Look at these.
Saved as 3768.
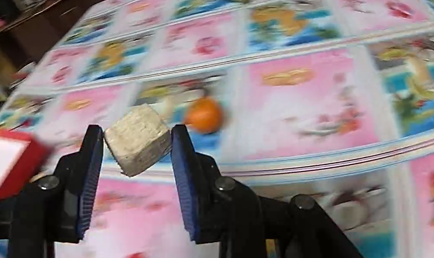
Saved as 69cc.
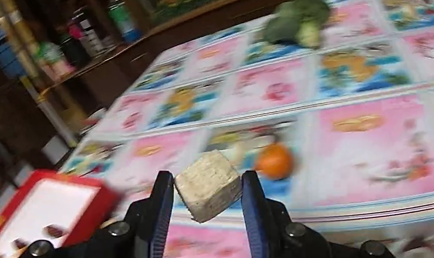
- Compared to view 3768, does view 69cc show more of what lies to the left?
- yes
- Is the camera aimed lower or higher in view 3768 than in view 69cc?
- lower
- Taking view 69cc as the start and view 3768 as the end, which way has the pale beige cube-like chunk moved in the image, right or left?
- left
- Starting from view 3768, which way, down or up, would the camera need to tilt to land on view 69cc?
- up
